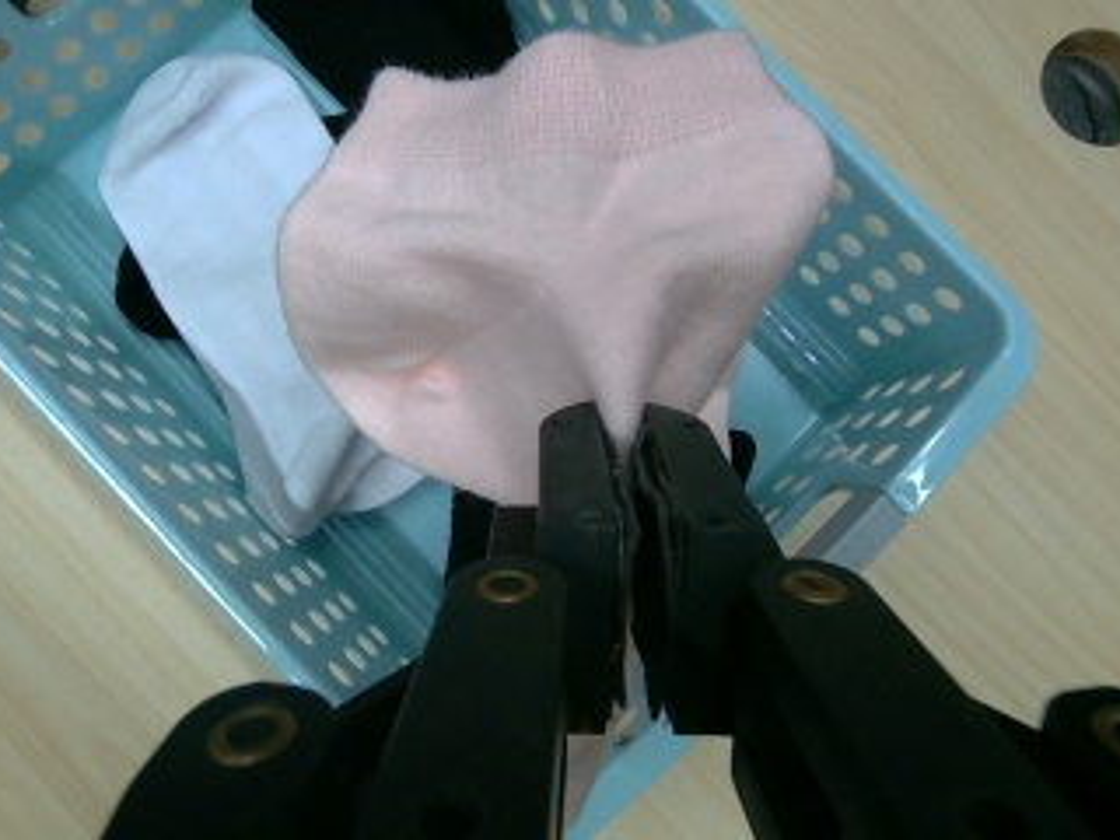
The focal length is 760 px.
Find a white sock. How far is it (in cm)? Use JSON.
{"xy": [222, 148], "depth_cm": 28.0}
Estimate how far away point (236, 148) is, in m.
0.280
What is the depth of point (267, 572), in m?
0.220
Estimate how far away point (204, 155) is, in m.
0.280
